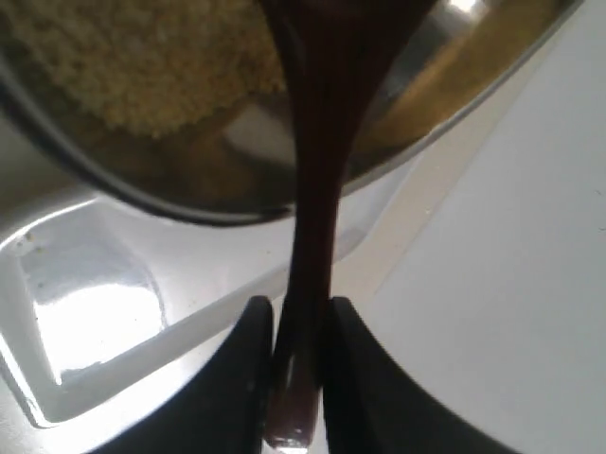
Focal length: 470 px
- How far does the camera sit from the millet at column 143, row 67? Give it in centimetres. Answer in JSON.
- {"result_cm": 6.7}
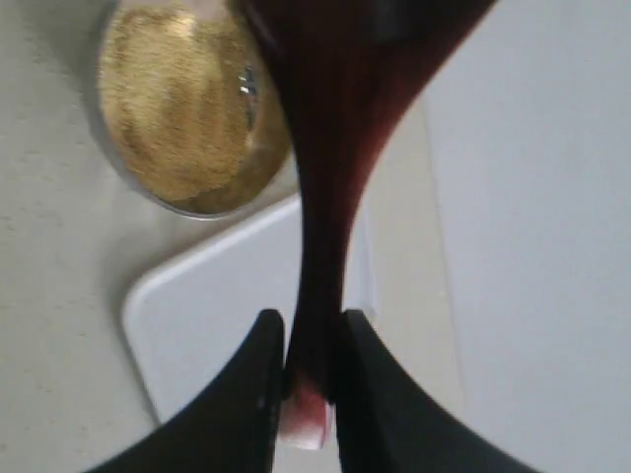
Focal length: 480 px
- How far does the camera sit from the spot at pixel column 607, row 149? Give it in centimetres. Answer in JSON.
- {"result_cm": 43.9}
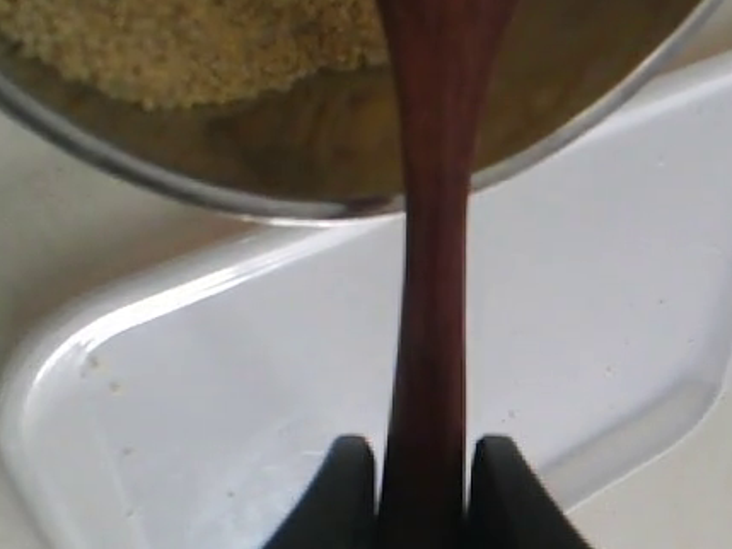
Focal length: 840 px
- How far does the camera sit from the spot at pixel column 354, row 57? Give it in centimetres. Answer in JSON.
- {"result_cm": 13.6}
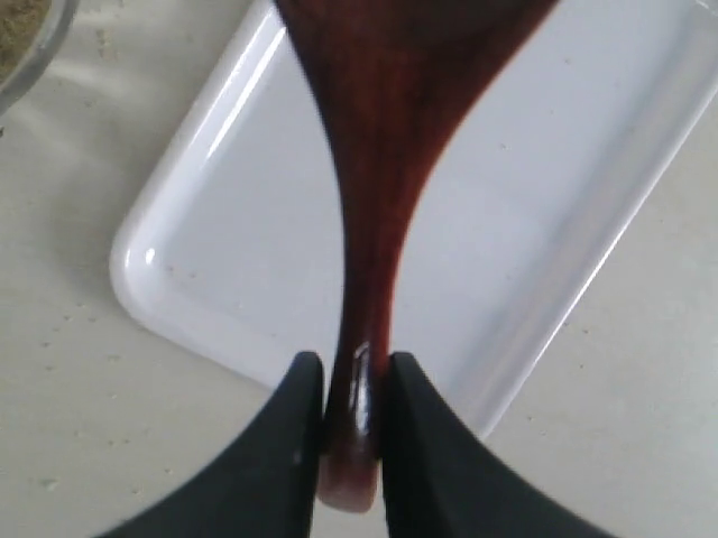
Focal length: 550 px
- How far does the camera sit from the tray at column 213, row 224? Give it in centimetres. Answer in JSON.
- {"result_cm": 23.5}
